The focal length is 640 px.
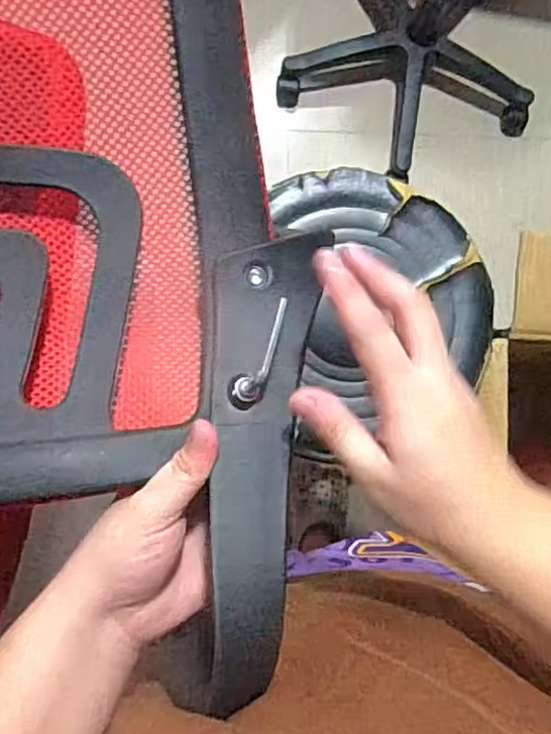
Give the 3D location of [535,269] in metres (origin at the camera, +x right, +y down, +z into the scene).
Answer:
(0.294, -0.110, 0.705)

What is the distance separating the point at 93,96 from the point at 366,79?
2.642 ft

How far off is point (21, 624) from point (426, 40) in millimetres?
1168

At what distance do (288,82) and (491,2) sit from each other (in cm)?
44.2

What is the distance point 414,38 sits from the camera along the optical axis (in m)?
1.138

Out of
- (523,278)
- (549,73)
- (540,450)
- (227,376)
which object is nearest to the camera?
(227,376)

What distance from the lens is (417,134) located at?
1226 mm

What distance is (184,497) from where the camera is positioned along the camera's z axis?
0.990 ft

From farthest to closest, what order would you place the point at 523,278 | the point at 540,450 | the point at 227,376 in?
the point at 540,450, the point at 523,278, the point at 227,376

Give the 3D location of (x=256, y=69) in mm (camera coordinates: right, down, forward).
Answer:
(-37, -589, 1239)

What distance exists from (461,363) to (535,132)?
0.808 m

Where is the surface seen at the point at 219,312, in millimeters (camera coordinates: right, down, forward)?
(-30, -29, 338)

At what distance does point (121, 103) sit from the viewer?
0.575 meters

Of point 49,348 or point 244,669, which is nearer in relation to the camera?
point 244,669

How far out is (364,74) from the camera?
1213 mm

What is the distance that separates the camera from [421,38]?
1.136 m

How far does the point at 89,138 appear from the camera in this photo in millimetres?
569

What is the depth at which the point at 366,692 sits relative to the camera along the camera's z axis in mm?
270

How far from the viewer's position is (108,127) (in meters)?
0.577

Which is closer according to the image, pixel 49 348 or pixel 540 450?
pixel 49 348

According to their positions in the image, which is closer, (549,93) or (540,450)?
(540,450)

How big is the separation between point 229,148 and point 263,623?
248mm

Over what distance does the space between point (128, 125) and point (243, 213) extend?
0.280 metres
